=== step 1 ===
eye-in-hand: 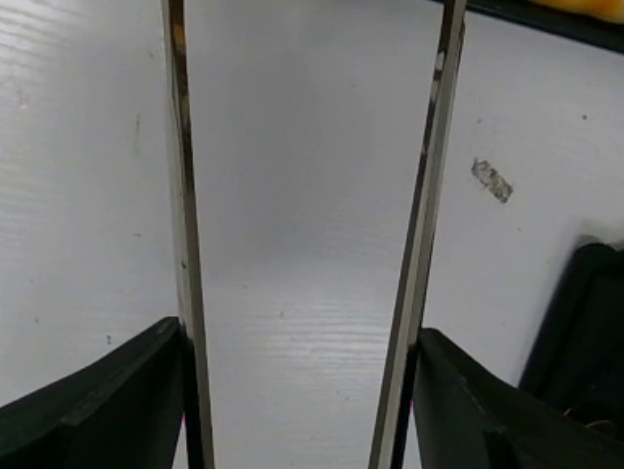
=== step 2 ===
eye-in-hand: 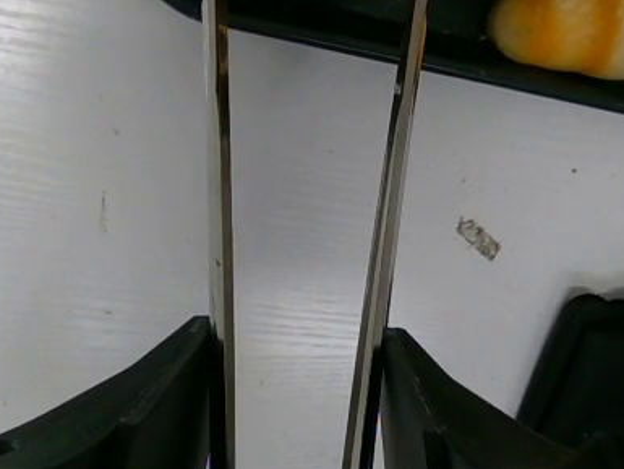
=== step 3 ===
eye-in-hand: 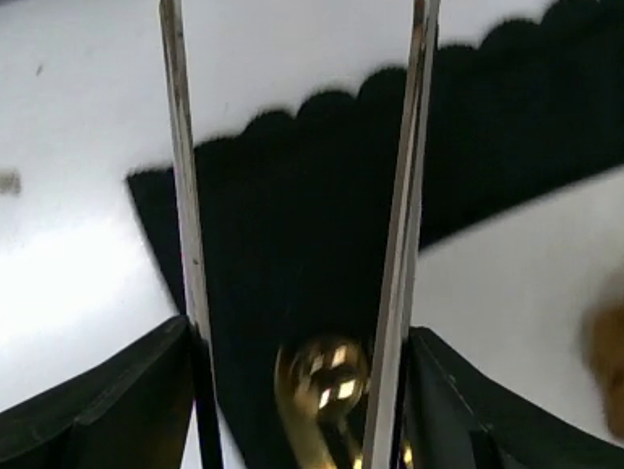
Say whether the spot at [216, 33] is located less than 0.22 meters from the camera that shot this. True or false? False
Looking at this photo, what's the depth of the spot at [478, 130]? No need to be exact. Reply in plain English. The scene depth at the spot at [478, 130] is 0.34 meters.
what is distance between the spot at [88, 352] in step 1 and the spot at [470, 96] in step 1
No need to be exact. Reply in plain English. The 3D distance between the spot at [88, 352] in step 1 and the spot at [470, 96] in step 1 comes to 0.22 meters.
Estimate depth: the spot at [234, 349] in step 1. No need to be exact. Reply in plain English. From the look of it, the spot at [234, 349] in step 1 is 0.32 meters from the camera.
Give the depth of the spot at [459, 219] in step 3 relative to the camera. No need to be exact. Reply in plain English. The spot at [459, 219] in step 3 appears at a camera distance of 0.34 meters.
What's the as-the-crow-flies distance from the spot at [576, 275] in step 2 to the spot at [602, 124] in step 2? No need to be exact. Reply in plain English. A string stretched from the spot at [576, 275] in step 2 to the spot at [602, 124] in step 2 would measure 0.08 meters.
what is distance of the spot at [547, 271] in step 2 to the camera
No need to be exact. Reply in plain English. The spot at [547, 271] in step 2 lies at roughly 0.33 meters from the camera.
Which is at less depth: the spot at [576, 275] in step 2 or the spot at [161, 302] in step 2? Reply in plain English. Of the two, the spot at [576, 275] in step 2 and the spot at [161, 302] in step 2, the one nearest the camera is the spot at [161, 302] in step 2.
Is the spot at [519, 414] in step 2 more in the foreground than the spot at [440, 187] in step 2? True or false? False
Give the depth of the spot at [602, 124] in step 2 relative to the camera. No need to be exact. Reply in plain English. The estimated depth of the spot at [602, 124] in step 2 from the camera is 0.31 meters.
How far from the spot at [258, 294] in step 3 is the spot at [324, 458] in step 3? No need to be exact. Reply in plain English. A straight line from the spot at [324, 458] in step 3 to the spot at [258, 294] in step 3 would be 0.10 meters long.
